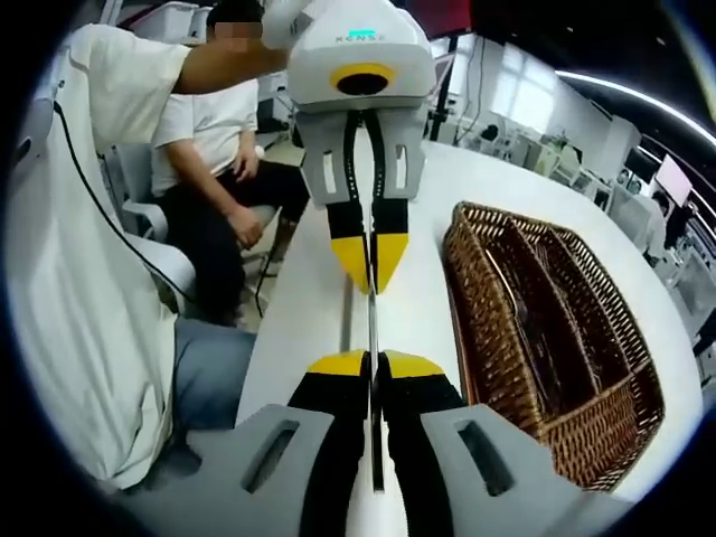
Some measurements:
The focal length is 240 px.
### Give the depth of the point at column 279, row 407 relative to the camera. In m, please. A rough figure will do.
I'd say 0.06 meters.

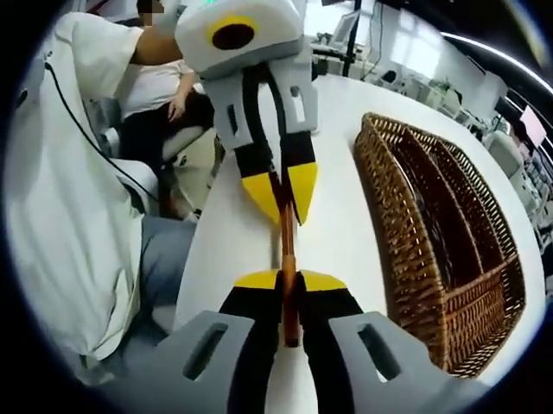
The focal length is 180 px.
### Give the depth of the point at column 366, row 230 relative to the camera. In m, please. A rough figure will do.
I'd say 0.17 meters.

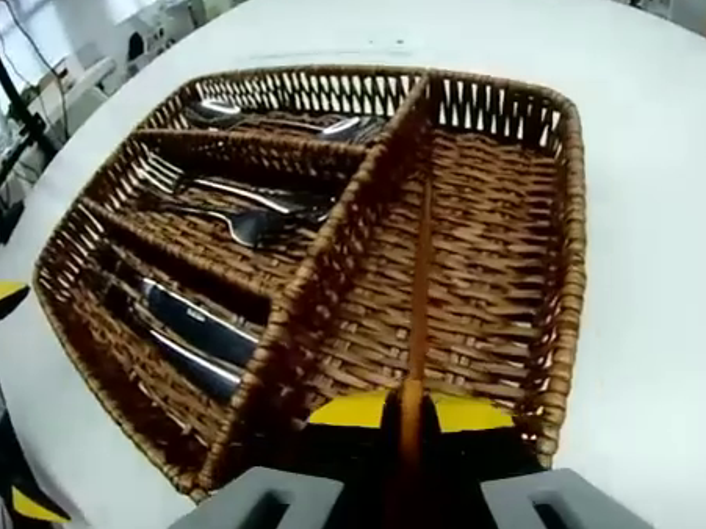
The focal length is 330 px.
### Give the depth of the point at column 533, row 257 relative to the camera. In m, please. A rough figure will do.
I'd say 0.16 meters.

